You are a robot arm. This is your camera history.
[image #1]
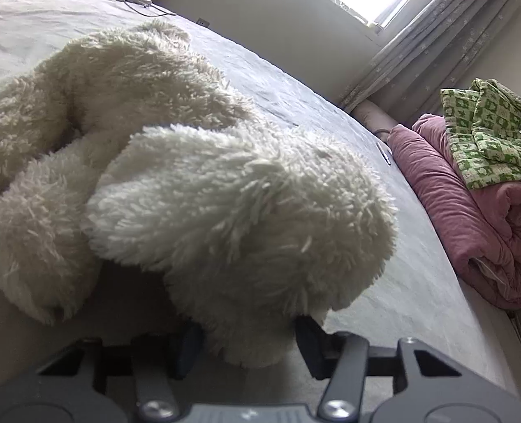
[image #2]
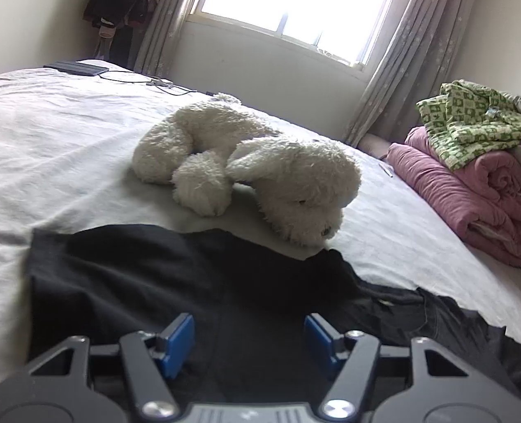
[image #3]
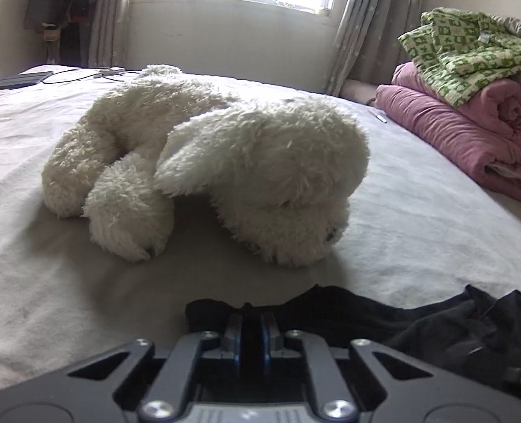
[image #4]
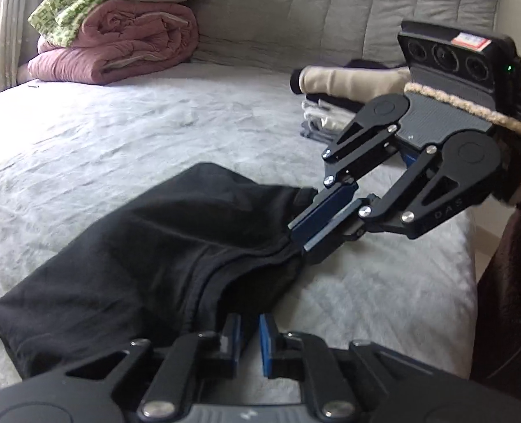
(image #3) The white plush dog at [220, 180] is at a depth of 17.4 centimetres.
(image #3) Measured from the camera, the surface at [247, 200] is 20.1 centimetres away.
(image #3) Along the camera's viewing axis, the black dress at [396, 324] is 13.0 centimetres out.
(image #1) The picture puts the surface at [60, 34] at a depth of 34.5 centimetres.
